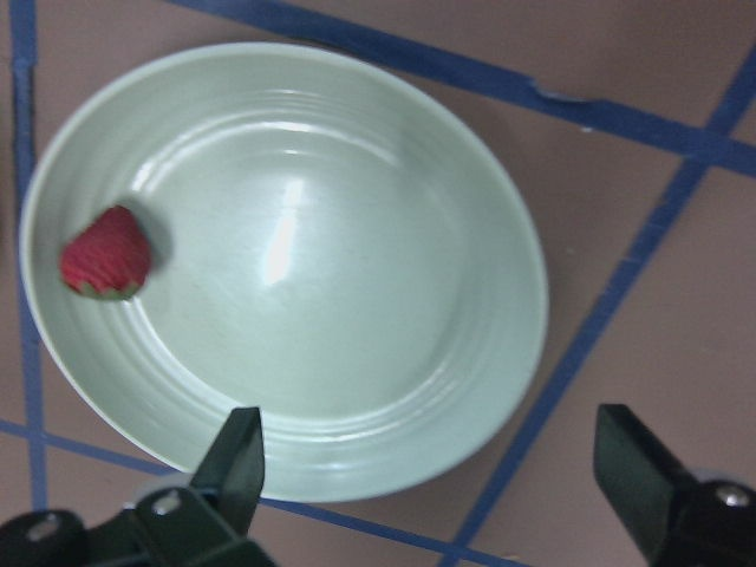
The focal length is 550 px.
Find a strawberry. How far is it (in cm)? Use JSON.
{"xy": [106, 262], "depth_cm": 19.6}
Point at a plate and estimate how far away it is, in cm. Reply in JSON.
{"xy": [347, 280], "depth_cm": 21.6}
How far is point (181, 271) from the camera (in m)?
0.221
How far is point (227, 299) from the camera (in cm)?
22.6
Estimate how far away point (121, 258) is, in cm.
19.7
